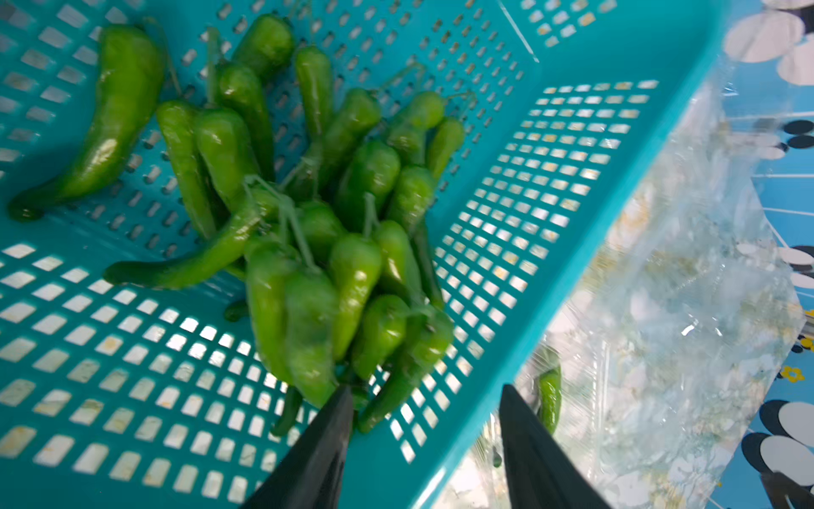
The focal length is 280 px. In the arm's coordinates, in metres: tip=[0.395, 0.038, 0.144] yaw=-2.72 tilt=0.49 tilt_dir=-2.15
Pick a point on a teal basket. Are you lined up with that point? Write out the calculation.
Teal basket: at (572, 246)
Spot straight below the gripper: (380, 338)
Error right in the image ≈ 0.106 m
Error up in the image ≈ 0.033 m
Image right, in the arm's axes = (cos(yaw), sin(yaw)) = (cos(-2.72), sin(-2.72)) = (-0.912, -0.409)
Image up, in the arm's axes = (-sin(yaw), cos(yaw)) = (0.409, -0.912)
Move = error right · image right + error up · image up = 0.106 · (-0.912, -0.409) + 0.033 · (0.409, -0.912) = (-0.083, -0.073) m
Target = tip + move = (0.395, 0.038) + (-0.083, -0.073) = (0.312, -0.035) m
Distance to move = √((-0.083)² + (-0.073)²) = 0.111 m
Lined up (within 0.02 m)? 0.111 ≥ 0.02, so no
